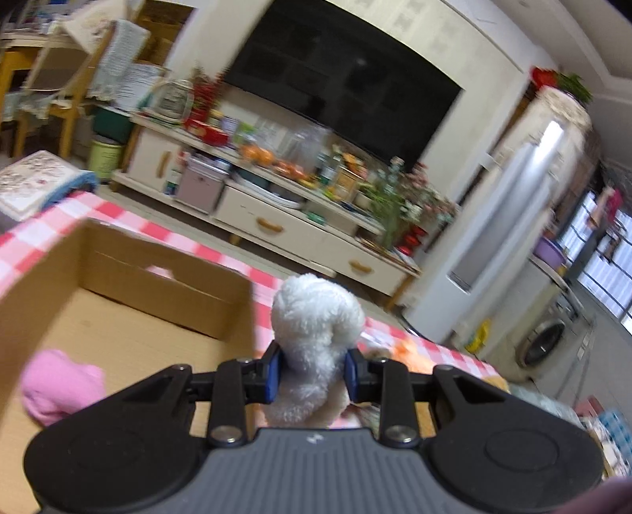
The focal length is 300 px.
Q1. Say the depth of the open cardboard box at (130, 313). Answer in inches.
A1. about 11.2 inches

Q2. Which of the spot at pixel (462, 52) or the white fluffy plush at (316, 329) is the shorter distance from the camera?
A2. the white fluffy plush at (316, 329)

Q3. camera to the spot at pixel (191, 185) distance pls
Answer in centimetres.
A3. about 121.9 centimetres

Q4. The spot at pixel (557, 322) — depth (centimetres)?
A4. about 145.0 centimetres

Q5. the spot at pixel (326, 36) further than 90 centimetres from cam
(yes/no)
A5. yes

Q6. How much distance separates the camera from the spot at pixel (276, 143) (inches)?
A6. about 57.4 inches

